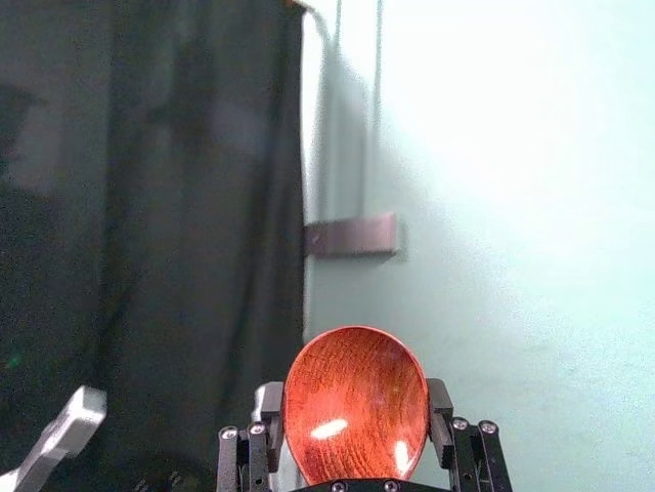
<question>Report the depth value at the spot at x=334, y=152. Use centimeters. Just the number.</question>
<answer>106.8</answer>
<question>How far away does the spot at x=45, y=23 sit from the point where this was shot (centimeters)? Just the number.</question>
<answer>71.6</answer>
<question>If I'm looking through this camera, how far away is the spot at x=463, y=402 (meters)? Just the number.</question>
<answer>0.810</answer>
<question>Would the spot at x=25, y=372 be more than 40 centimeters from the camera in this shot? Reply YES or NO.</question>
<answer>YES</answer>
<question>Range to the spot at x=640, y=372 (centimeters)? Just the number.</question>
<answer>64.2</answer>
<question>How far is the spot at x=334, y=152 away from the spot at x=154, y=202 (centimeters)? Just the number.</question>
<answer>47.3</answer>
